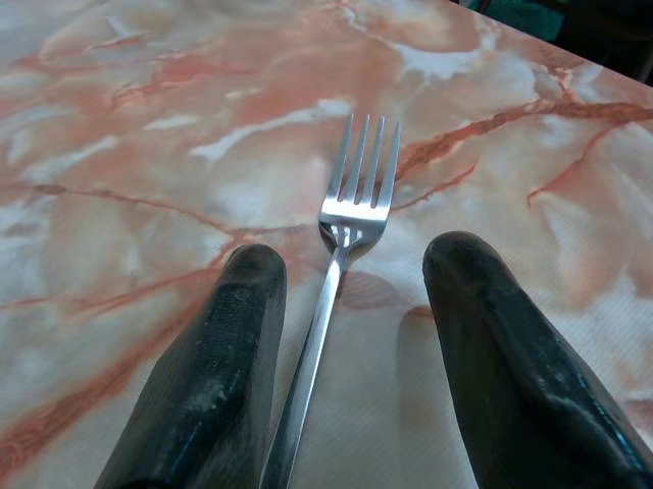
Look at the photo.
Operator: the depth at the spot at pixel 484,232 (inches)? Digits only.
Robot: 5.9
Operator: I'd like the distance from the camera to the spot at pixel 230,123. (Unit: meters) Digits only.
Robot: 0.191
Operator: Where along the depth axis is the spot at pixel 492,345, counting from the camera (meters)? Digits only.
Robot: 0.066
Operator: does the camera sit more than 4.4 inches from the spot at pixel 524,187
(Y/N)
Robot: Y
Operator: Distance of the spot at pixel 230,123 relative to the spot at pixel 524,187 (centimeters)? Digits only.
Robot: 13.2
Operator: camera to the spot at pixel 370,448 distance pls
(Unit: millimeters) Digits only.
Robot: 105
